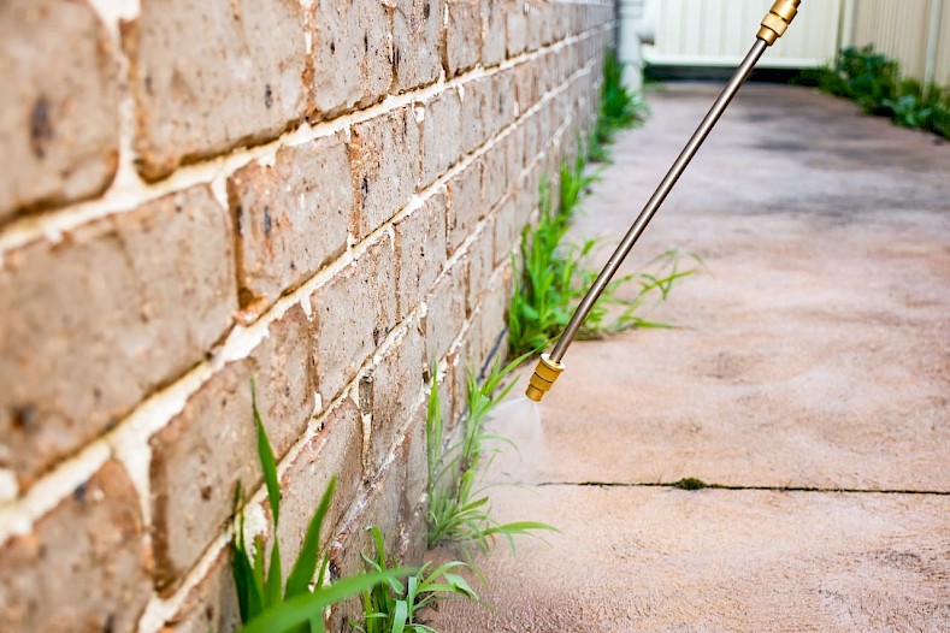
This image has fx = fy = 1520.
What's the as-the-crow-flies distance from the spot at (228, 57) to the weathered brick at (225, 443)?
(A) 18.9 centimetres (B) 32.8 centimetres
(A) 18.9 centimetres
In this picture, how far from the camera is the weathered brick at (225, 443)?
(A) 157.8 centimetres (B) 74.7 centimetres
(B) 74.7 centimetres
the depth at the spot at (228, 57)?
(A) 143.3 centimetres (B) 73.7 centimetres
(B) 73.7 centimetres
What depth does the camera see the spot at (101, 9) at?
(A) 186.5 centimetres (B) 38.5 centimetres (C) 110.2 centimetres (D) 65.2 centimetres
(D) 65.2 centimetres
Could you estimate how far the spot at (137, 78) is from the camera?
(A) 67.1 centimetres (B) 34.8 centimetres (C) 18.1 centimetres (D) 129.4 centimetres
(A) 67.1 centimetres
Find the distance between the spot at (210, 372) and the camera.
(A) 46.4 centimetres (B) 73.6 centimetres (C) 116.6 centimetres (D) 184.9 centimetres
(B) 73.6 centimetres
